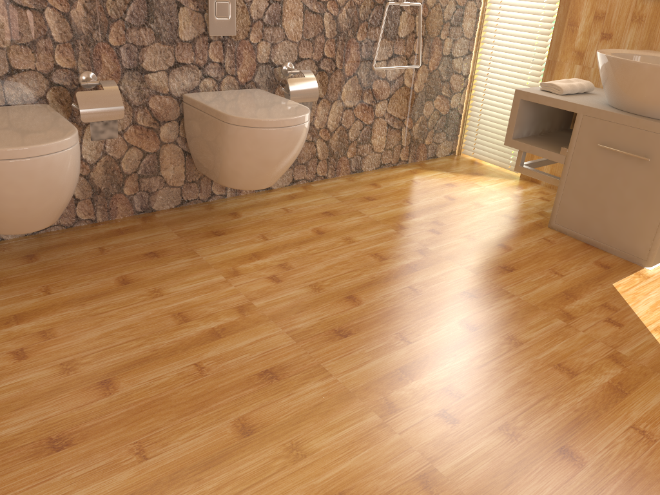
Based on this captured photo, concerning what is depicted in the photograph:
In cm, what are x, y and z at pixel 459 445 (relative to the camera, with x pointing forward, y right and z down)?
(139, 31, 48)

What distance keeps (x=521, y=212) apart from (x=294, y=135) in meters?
1.29

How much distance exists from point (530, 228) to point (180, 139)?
5.30 ft

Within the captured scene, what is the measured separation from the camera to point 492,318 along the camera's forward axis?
1920mm

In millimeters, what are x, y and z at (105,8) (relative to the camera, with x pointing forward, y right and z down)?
(2050, -806, -856)

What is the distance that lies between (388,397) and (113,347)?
2.61 feet

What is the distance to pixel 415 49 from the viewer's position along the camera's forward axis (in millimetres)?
3032

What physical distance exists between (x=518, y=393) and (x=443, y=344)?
0.27 metres

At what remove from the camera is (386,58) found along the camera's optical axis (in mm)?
2935

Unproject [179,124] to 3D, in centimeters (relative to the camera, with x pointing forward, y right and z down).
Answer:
(239, -63, -51)

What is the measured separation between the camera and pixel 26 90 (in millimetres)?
2000

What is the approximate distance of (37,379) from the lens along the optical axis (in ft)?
4.91

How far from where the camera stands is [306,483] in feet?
4.13

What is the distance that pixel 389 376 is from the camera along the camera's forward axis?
1610mm

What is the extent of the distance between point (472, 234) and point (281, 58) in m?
1.16

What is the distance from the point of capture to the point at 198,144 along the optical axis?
2341 mm

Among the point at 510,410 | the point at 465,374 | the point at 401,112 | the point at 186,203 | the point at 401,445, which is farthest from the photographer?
the point at 401,112

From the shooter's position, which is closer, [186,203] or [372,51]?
[186,203]

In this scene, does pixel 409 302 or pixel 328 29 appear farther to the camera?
pixel 328 29

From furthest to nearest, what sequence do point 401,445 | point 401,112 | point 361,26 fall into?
point 401,112 > point 361,26 > point 401,445

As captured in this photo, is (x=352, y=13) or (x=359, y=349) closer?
(x=359, y=349)

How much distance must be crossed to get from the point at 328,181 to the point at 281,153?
0.86 meters

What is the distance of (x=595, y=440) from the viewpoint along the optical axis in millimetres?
1437
